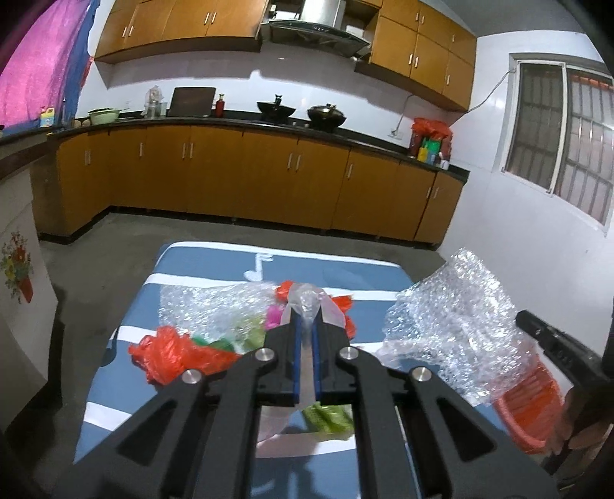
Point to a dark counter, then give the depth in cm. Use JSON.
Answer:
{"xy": [245, 126], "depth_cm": 137.6}

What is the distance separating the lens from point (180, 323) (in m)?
0.27

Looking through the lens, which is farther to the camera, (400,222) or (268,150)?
(400,222)

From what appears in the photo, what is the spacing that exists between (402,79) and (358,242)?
5.005ft

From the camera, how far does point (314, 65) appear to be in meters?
1.62

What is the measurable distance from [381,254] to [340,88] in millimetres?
1522

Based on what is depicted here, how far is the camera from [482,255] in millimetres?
1531

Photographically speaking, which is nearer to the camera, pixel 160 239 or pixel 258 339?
pixel 258 339

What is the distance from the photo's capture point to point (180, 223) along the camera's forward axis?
1582 millimetres

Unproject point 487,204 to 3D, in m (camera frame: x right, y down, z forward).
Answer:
(1.502, -0.385, 1.496)

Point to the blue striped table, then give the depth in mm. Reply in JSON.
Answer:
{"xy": [215, 261], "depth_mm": 437}

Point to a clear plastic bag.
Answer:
(307,303)

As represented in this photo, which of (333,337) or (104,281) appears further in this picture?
(104,281)

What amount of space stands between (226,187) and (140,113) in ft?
4.37

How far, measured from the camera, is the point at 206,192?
155.6 centimetres

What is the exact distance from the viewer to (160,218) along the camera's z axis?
1574 millimetres

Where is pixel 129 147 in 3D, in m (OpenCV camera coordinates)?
(-1.317, -0.774, 1.263)

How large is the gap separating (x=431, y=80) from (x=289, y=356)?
232.6cm

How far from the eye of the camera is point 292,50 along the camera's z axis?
152.4 centimetres

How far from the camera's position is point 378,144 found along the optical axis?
2035 mm
